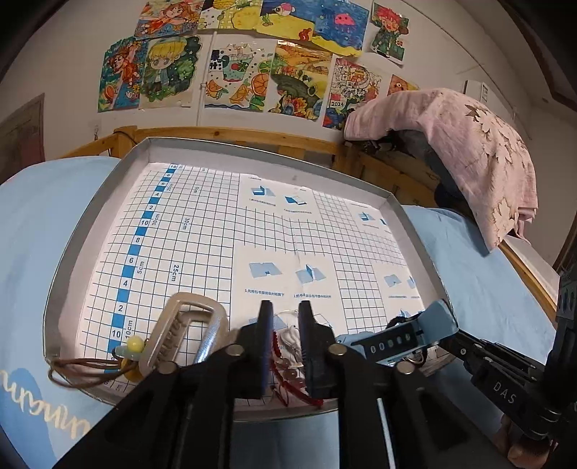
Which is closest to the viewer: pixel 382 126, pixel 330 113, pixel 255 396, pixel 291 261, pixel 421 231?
pixel 255 396

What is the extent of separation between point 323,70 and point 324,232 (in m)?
0.948

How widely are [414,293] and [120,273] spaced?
0.299 metres

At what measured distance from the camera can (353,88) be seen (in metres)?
0.813

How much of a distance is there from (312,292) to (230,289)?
0.228ft

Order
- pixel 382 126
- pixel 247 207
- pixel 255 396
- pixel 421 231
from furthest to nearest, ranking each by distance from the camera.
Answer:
pixel 382 126, pixel 421 231, pixel 247 207, pixel 255 396

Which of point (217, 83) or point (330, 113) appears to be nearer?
point (217, 83)

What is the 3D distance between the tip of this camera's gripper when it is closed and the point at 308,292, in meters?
0.059

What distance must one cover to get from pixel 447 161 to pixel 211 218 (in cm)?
54.1

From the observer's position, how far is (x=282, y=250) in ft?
0.670

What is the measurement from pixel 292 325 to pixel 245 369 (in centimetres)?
9.4

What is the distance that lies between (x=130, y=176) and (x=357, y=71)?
109.0cm

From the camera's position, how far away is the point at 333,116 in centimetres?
89.4

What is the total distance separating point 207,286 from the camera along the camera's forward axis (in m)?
0.157

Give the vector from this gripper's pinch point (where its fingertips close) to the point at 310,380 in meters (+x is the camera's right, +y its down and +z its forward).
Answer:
(0.009, 0.011, -0.061)

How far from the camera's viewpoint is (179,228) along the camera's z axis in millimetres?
177

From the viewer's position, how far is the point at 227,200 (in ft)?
0.716

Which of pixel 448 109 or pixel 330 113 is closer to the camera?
pixel 448 109

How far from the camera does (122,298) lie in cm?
12.7

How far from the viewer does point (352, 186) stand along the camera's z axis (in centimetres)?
29.7

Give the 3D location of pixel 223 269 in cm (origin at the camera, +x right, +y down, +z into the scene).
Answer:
(-4.9, 1.4, 17.0)

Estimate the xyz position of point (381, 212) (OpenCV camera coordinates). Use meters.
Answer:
(0.149, -0.060, 0.317)

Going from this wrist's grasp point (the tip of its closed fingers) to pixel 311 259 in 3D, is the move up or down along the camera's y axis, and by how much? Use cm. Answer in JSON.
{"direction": "up", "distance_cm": 2.7}

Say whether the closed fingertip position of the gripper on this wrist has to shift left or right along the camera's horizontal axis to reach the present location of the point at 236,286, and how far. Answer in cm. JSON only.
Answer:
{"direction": "left", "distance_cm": 3.7}

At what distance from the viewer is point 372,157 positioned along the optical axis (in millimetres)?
824

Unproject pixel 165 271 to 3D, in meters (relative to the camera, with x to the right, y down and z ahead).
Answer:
(-0.091, 0.015, 0.151)

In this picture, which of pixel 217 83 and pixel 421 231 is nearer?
pixel 421 231
